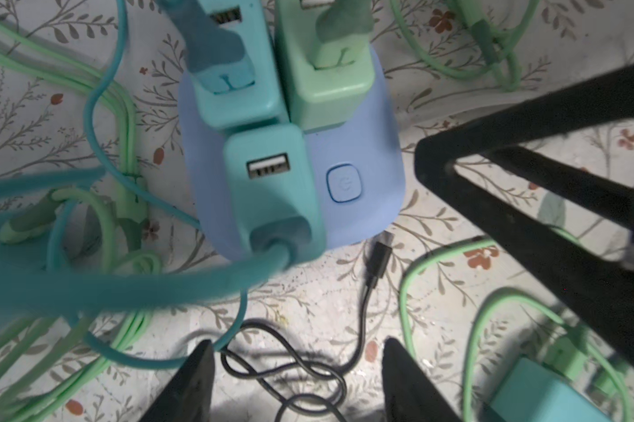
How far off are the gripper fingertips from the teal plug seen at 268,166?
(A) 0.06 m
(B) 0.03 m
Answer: A
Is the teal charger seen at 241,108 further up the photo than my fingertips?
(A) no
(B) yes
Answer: B
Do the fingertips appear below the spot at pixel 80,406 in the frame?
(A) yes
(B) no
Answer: B
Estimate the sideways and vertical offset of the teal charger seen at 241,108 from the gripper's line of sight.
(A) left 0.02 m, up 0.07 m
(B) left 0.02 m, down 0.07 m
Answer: A
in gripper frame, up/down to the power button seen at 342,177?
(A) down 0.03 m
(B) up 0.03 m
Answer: B
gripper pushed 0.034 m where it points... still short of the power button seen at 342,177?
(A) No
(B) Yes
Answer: B
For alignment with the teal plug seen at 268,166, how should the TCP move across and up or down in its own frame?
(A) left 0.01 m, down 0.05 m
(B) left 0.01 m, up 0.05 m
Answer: B
